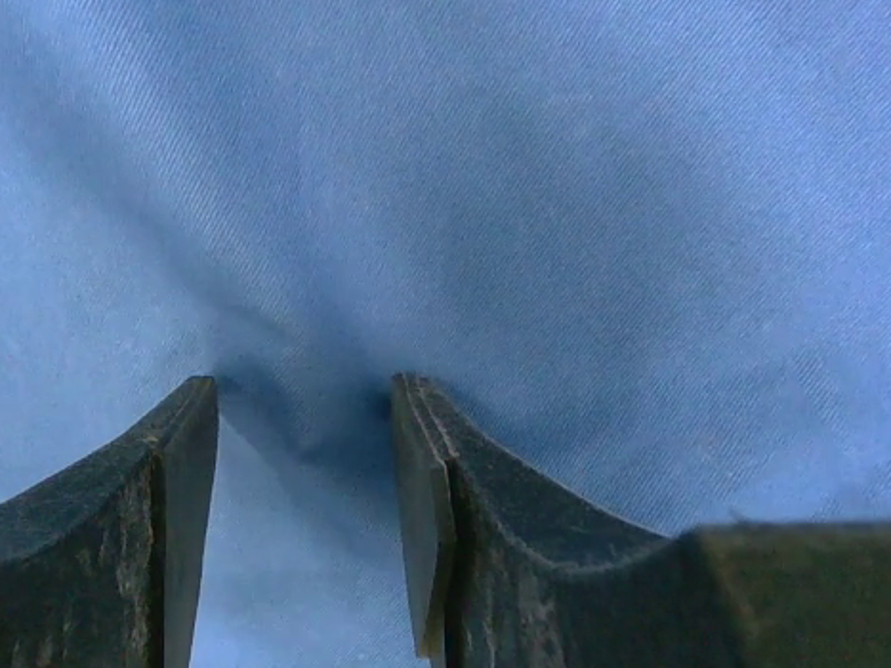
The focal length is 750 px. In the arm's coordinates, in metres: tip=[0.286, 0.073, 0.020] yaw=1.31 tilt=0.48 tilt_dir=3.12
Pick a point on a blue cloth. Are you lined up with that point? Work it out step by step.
Blue cloth: pixel (559, 123)
Where the gripper would land: (303, 389)
Gap right in the picture ≈ 0.044 m
Gap up in the picture ≈ 0.054 m
Picture right, in the arm's axes = (cos(yaw), sin(yaw)) = (cos(1.31), sin(1.31)) = (0.258, 0.966)
Picture up, in the arm's axes = (-sin(yaw), cos(yaw)) = (-0.966, 0.258)
Move = gap right · picture right + gap up · picture up = 0.044 · (0.258, 0.966) + 0.054 · (-0.966, 0.258) = (-0.041, 0.056) m
New position = tip + move = (0.286, 0.073) + (-0.041, 0.056) = (0.245, 0.129) m
Distance to move = √((-0.041)² + 0.056²) = 0.069 m
Lined up (within 0.02 m)? 0.069 ≥ 0.02, so no
